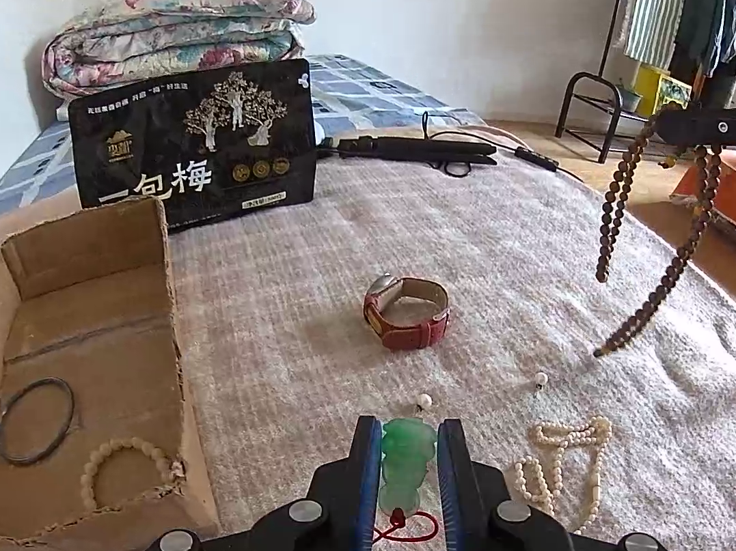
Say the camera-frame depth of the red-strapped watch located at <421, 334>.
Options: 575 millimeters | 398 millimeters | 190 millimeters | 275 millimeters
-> 275 millimeters
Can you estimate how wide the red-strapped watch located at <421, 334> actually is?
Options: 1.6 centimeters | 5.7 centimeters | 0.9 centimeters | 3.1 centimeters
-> 5.7 centimeters
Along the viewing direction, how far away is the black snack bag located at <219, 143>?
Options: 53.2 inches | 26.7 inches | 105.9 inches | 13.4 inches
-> 13.4 inches
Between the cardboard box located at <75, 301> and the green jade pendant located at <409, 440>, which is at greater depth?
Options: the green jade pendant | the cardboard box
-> the cardboard box
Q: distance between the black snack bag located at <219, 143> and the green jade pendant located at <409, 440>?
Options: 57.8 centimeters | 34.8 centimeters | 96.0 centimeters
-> 34.8 centimeters
